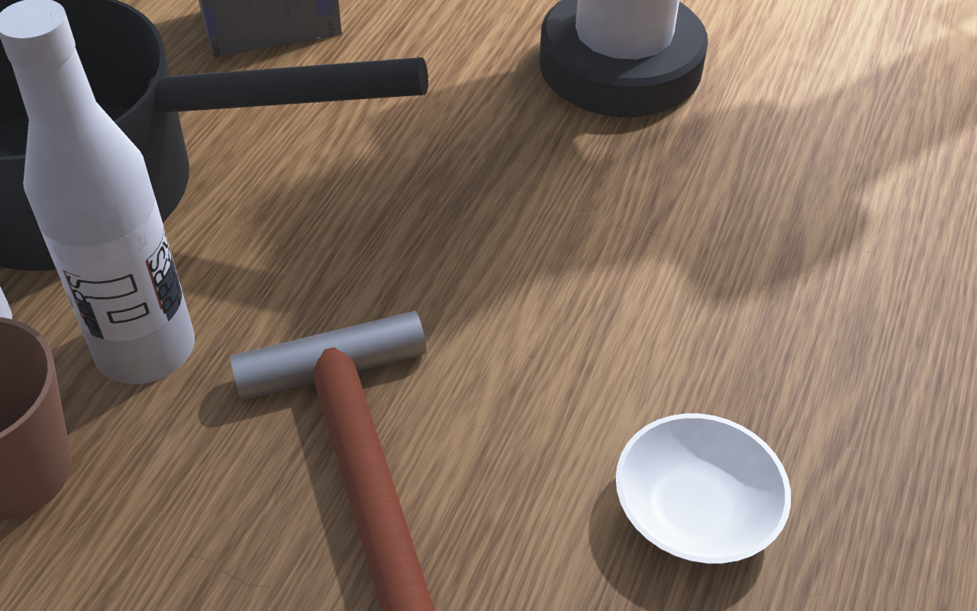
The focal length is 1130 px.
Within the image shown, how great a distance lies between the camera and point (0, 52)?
769 mm

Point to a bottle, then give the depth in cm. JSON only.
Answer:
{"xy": [95, 205], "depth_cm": 55.4}

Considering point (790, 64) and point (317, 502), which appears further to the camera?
point (790, 64)

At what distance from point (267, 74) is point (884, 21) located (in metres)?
0.512

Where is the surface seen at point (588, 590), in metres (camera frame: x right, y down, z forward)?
(0.051, 0.145, 0.575)

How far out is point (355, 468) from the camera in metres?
0.593

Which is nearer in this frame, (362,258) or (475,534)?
(475,534)

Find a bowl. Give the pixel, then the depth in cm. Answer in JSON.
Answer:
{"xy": [703, 488], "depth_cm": 61.1}

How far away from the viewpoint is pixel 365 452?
0.599 metres

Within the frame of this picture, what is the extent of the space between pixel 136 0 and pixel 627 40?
404 mm

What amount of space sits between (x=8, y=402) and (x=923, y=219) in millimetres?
582

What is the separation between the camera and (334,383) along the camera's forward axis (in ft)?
2.062

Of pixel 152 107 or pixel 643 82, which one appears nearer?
pixel 152 107

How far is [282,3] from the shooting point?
846 millimetres

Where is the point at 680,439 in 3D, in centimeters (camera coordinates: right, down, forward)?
(10.6, 7.4, 62.2)

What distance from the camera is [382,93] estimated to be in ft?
2.184

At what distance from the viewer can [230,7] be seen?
834 mm

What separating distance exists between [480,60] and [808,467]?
16.10 inches

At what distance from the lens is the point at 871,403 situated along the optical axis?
0.655m
